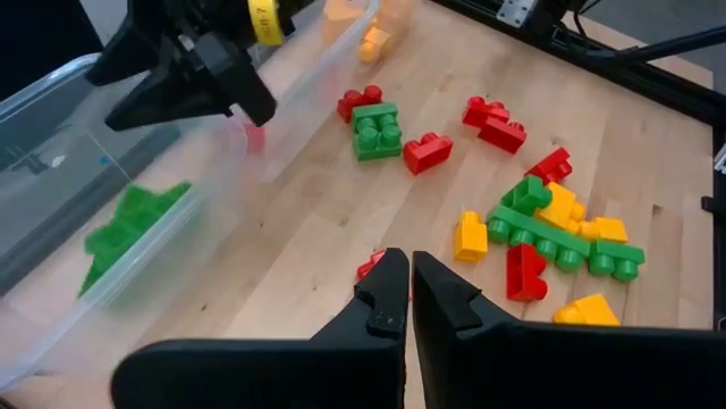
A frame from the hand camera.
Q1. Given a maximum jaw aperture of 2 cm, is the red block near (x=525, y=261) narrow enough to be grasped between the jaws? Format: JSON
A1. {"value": false}

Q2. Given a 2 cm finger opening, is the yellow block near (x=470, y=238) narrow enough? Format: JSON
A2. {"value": false}

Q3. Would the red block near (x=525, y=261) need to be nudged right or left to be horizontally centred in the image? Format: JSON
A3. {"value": "left"}

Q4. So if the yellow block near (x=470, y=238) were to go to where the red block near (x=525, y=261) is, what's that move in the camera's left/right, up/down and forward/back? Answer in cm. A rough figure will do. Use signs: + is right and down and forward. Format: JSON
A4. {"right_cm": 6, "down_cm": 3, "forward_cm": 0}

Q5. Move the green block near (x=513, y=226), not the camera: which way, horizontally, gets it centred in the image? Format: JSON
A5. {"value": "left"}

